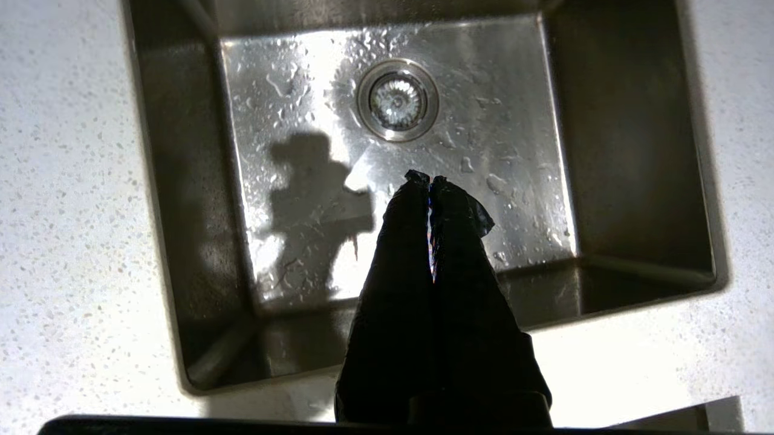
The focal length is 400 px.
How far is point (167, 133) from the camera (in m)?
0.345
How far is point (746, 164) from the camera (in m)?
0.379
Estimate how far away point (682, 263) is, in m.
0.403
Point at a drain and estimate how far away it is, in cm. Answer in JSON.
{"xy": [396, 89], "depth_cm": 54.8}
